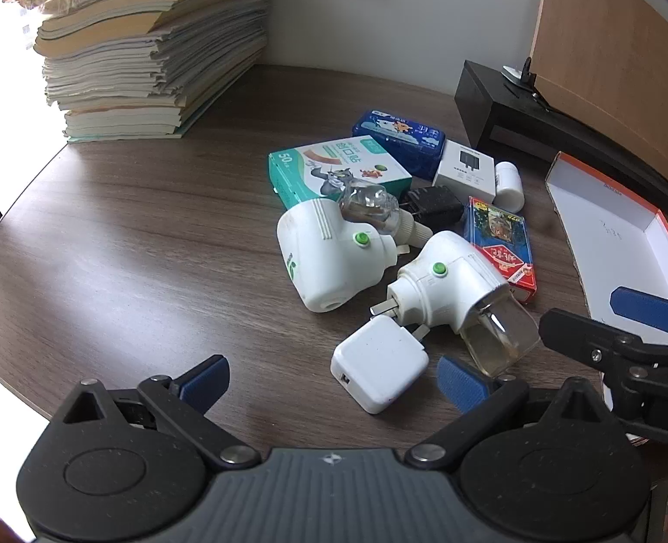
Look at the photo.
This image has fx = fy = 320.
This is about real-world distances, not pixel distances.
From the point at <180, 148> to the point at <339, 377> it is 28.7 centimeters.
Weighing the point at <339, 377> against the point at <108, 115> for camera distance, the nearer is the point at <339, 377>.
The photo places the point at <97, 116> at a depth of 28.9 centimeters.
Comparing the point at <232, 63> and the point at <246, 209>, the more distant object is the point at <232, 63>.
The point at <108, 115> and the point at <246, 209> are 25.3 centimeters apart.
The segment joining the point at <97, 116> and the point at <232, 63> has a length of 19.4 centimeters.
